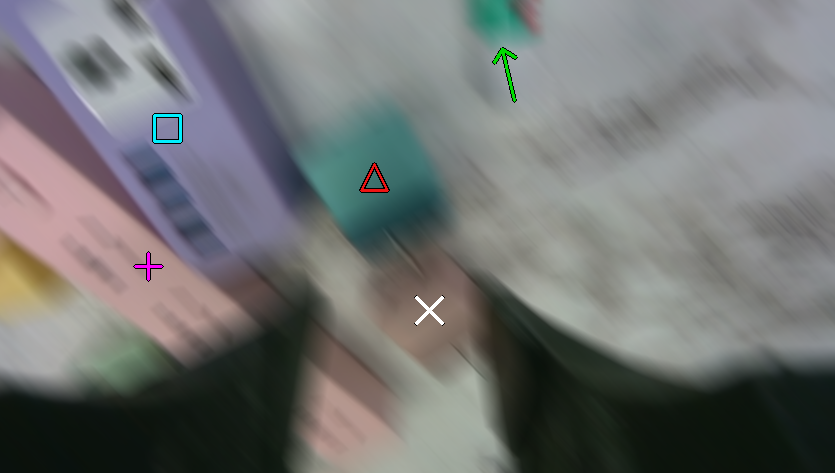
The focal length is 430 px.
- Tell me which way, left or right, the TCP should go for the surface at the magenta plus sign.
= left
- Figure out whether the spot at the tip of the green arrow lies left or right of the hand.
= right
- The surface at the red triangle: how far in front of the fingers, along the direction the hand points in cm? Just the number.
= 3.3
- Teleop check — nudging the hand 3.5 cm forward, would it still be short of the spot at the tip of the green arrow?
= yep
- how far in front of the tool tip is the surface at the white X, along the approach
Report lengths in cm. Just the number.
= 1.1
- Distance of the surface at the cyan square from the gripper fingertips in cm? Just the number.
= 9.4
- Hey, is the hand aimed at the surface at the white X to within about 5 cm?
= yep
